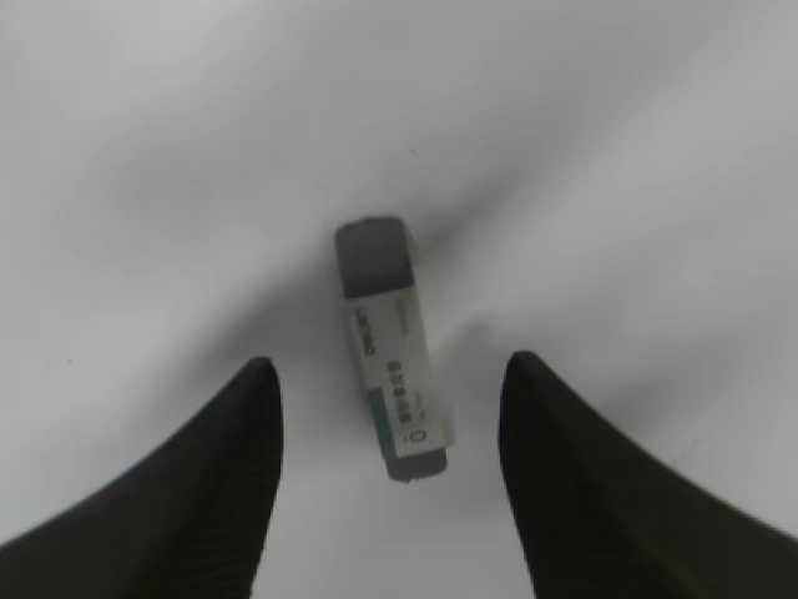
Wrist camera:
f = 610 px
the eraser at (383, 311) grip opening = 1.5cm
